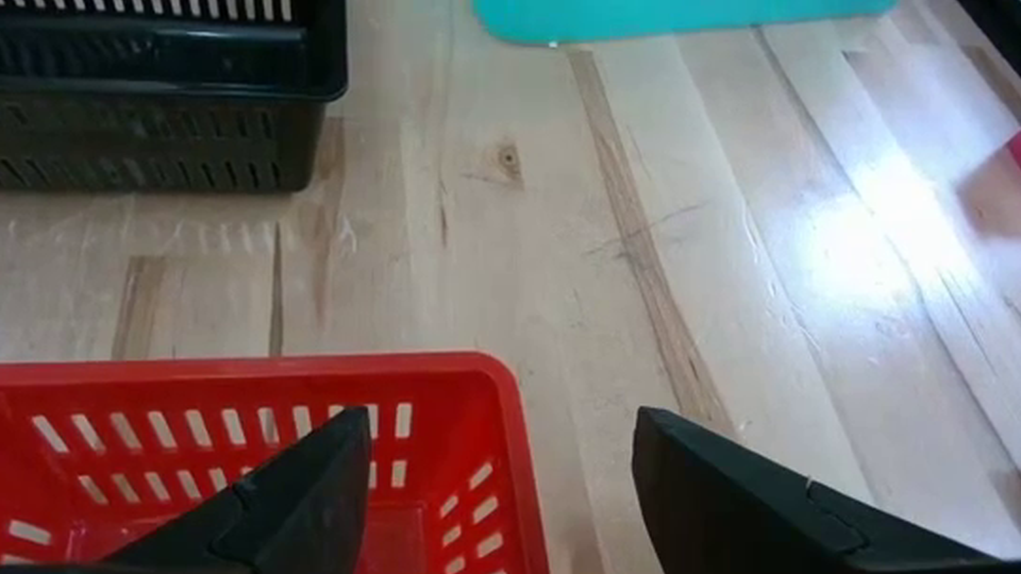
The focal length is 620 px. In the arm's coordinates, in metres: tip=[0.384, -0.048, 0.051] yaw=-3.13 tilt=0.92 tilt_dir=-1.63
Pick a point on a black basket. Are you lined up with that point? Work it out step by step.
Black basket: pixel (29, 93)
Spot straight below the gripper: (506, 453)
Gap right in the picture: about -0.117 m
Gap up in the picture: about 0.089 m
Picture right, in the arm's axes = (cos(yaw), sin(yaw)) = (cos(-3.13), sin(-3.13)) = (-1.000, -0.012)
Picture up, in the arm's axes = (-sin(yaw), cos(yaw)) = (0.012, -1.000)
Move = gap right * picture right + gap up * picture up = -0.117 * (-1.000, -0.012) + 0.089 * (0.012, -1.000) = (0.118, -0.088) m
Target = tip + move = (0.384, -0.048) + (0.118, -0.088) = (0.502, -0.136) m
Distance to move = sqrt(0.118^2 + (-0.088)^2) = 0.147 m
Lined up (within 0.02 m)? 0.147 >= 0.02, so no
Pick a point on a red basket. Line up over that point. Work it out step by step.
Red basket: pixel (29, 461)
Spot straight below the gripper: (506, 453)
Gap right in the picture: about -0.096 m
Gap up in the picture: about 0.002 m
Picture right, in the arm's axes = (cos(yaw), sin(yaw)) = (cos(-3.13), sin(-3.13)) = (-1.000, -0.012)
Picture up, in the arm's axes = (-sin(yaw), cos(yaw)) = (0.012, -1.000)
Move = gap right * picture right + gap up * picture up = -0.096 * (-1.000, -0.012) + 0.002 * (0.012, -1.000) = (0.096, -0.001) m
Target = tip + move = (0.384, -0.048) + (0.096, -0.001) = (0.480, -0.049) m
Distance to move = sqrt(0.096^2 + (-0.001)^2) = 0.096 m
Already lined up (within 0.02 m)? 0.096 >= 0.02, so no
